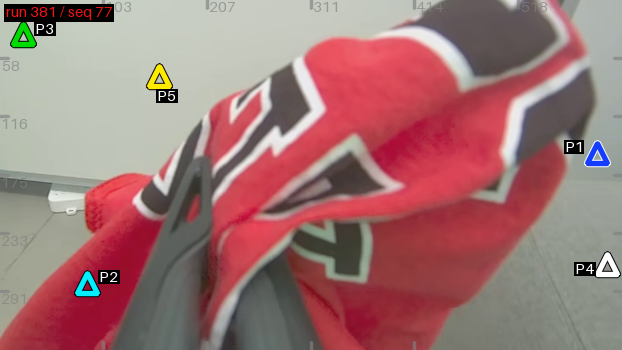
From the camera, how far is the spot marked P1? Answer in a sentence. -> The spot marked P1 sits 71.0 cm from the camera.
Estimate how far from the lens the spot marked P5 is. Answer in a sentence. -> The estimated depth of the spot marked P5 from the camera is 61.3 cm.
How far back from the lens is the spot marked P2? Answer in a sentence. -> The z-distance from the camera to the spot marked P2 is 9.6 cm.
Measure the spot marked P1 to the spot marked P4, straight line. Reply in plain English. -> Straight-line distance, the spot marked P1 to the spot marked P4: 43.2 cm.
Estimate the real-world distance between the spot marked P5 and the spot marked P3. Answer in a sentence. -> The spot marked P3 lies at a distance from the spot marked P5 of about 22.9 cm.
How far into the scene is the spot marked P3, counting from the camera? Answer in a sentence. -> From the viewpoint of this photo, the spot marked P3 is 56.4 cm away.
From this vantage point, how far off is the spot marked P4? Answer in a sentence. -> In camera coordinates, the spot marked P4 has a depth of 34.8 cm.
